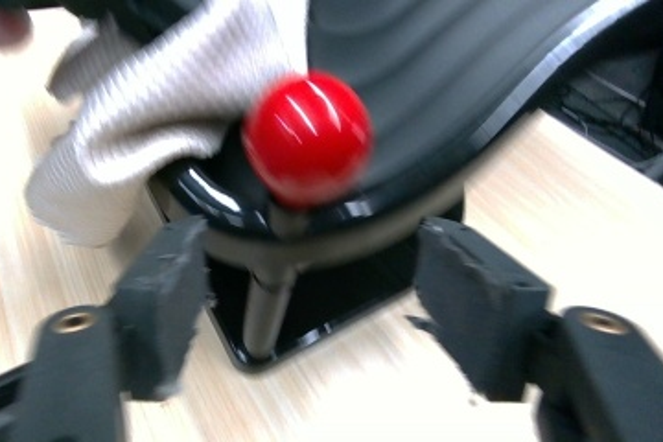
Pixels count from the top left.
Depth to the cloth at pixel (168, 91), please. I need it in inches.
4.7 in.

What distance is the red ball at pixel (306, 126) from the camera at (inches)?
3.6 in.

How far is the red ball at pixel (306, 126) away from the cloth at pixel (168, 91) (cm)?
5.1 cm.

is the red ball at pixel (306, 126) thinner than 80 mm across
Yes.

